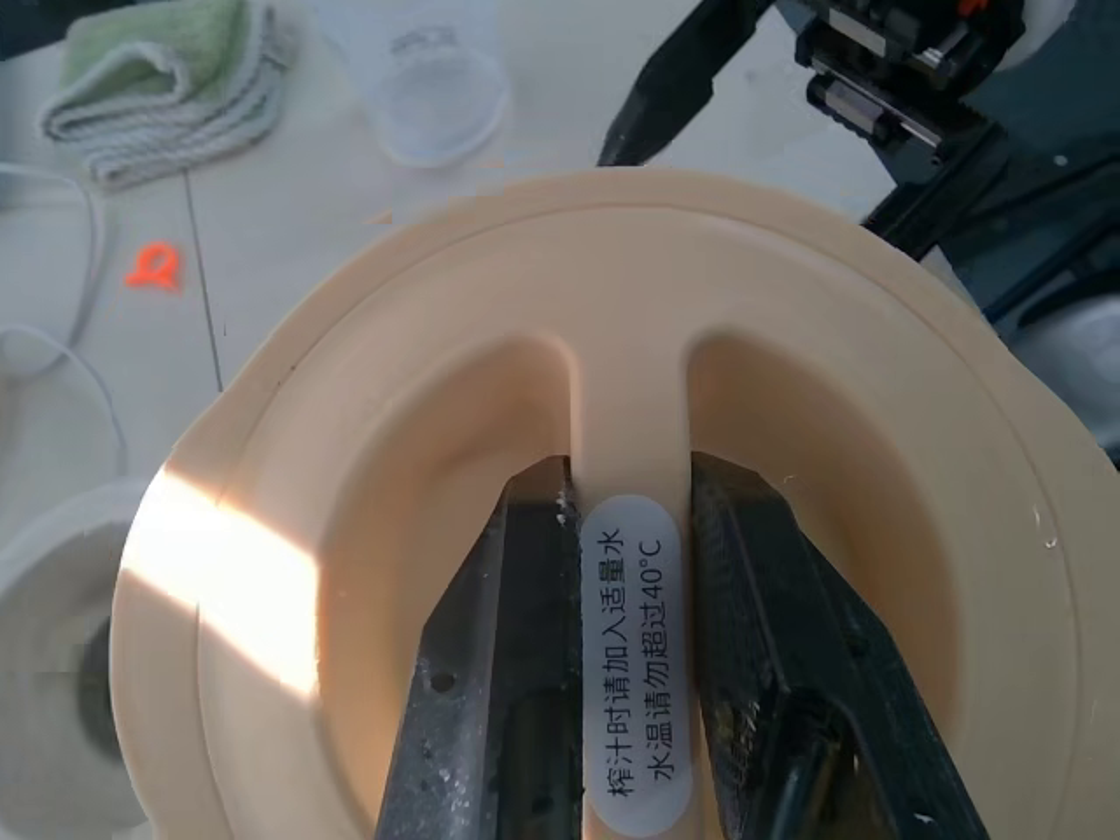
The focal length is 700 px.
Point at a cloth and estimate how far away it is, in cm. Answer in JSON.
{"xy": [172, 86], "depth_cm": 41.5}
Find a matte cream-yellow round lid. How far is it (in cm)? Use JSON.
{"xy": [623, 322], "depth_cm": 9.8}
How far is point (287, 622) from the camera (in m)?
0.090
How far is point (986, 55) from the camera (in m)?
0.184
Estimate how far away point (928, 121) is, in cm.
20.1
